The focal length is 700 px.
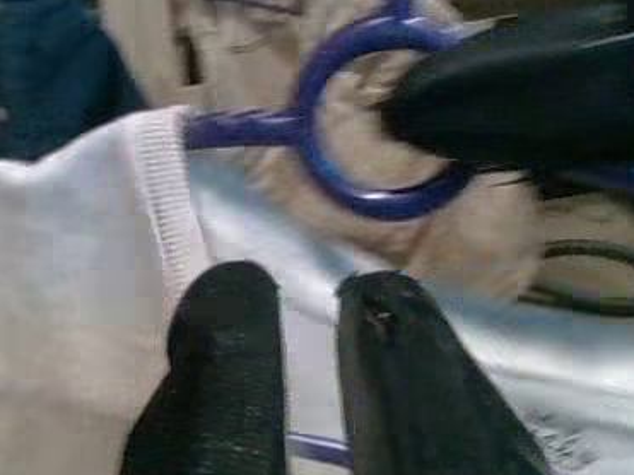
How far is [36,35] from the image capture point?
614mm

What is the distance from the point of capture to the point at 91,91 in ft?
2.111

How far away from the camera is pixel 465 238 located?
80.0cm

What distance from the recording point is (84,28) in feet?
2.074

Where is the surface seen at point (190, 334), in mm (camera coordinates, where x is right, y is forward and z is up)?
(-14, 77, -11)

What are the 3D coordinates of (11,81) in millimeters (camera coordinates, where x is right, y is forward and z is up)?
(-278, 608, 142)

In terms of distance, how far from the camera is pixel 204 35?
82.2 centimetres

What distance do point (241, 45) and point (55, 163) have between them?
666mm

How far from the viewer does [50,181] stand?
8.21 inches

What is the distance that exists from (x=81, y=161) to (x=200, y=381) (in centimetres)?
15.4

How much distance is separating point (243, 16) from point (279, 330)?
80.5 centimetres

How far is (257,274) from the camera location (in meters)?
0.094

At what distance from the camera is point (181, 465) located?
60 mm

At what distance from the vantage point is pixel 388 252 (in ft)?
2.789

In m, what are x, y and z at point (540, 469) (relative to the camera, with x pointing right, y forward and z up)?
(0.021, 0.067, -0.022)
